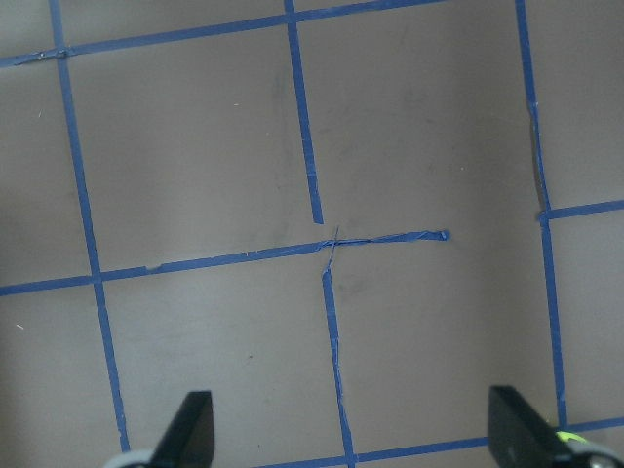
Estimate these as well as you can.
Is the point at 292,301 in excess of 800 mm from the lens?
nope
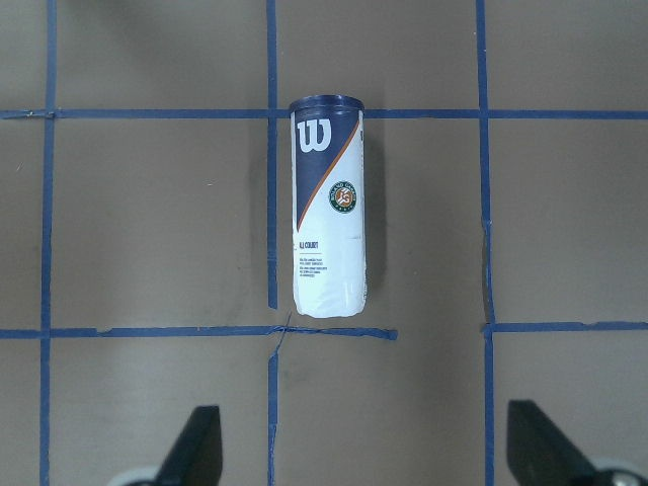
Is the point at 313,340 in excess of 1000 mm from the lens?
nope
